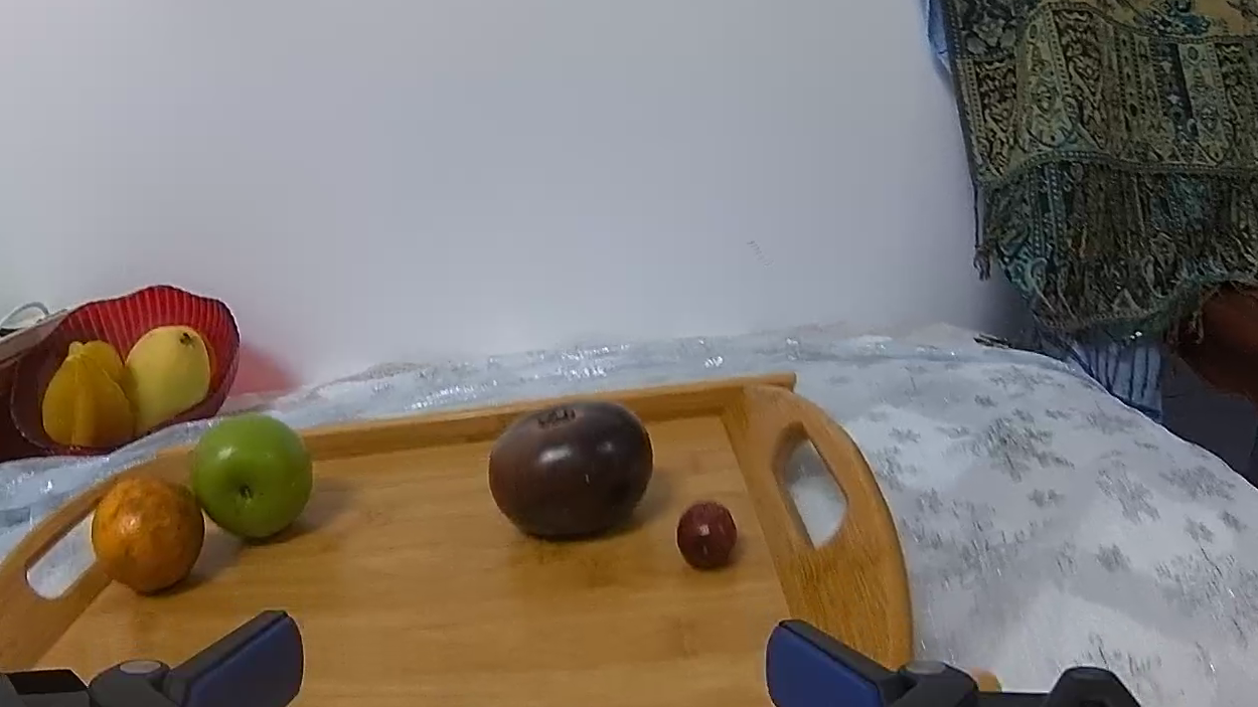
1. the dark purple fruit at [571, 472], width
(in cm) A rough figure will do.
7 cm
2. How far away does the dark purple fruit at [571, 472] sit from the point where this was shot? (in cm) A rough figure will do.
29 cm
3. Which is nearer to the camera, would you say: the patterned green shawl or the bamboo tray?
the bamboo tray
